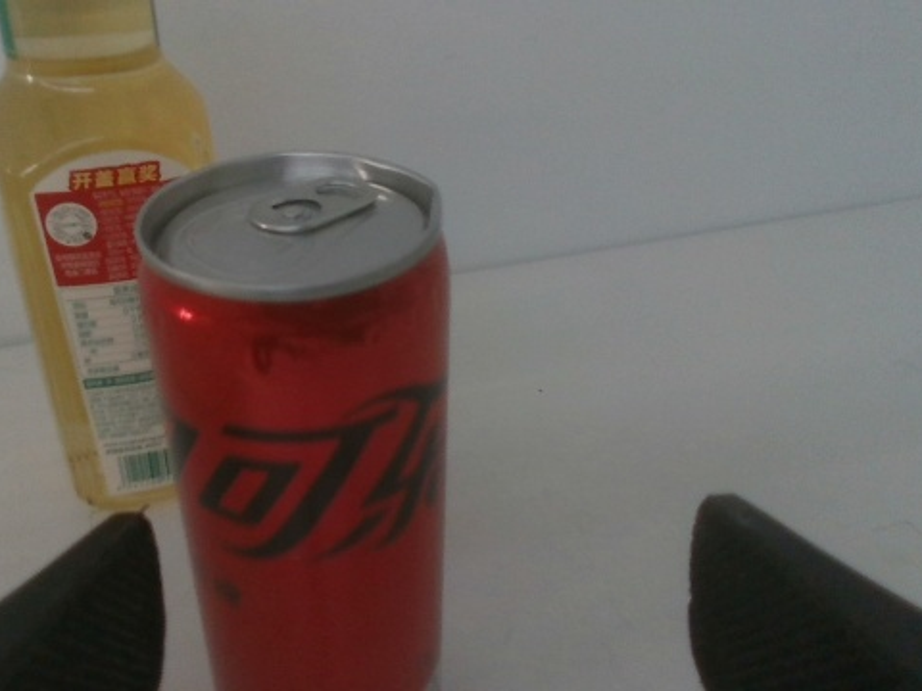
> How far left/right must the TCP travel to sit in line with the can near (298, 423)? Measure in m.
left by 0.021m
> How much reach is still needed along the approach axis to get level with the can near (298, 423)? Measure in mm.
around 34mm
